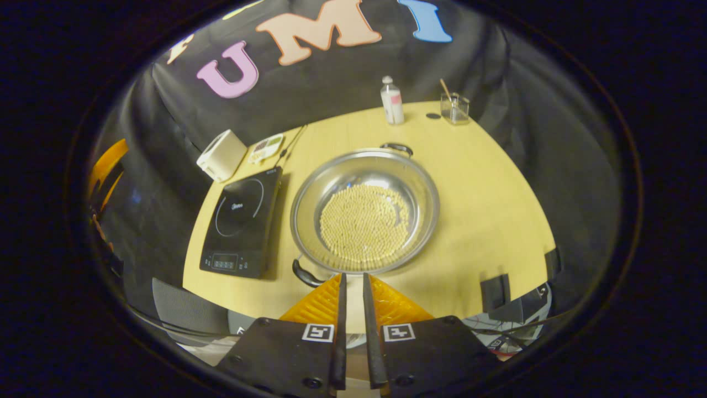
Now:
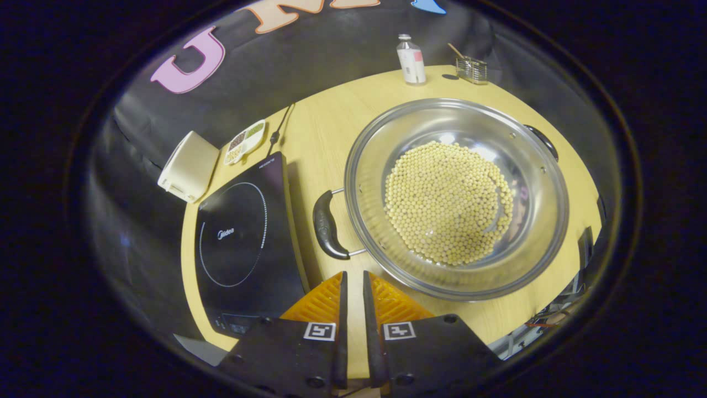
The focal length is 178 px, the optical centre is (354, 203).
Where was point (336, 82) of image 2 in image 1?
[340, 112]
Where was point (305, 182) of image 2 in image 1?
[290, 190]
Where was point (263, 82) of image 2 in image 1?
[285, 106]
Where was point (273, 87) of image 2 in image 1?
[292, 111]
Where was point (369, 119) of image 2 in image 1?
[342, 152]
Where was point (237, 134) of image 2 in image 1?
[262, 139]
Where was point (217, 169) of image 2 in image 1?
[242, 164]
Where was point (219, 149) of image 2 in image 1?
[247, 147]
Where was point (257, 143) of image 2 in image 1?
[272, 153]
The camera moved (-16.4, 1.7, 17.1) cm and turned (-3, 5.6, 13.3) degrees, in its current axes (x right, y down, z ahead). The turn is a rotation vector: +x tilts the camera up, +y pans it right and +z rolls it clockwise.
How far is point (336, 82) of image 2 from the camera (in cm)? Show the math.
In image 1: (340, 112)
Lens distortion: too large to triangulate
Depth by eye ≈ 46.0 cm
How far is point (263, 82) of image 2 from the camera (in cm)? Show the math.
In image 1: (285, 106)
Lens distortion: too large to triangulate
Depth by eye ≈ 36.3 cm
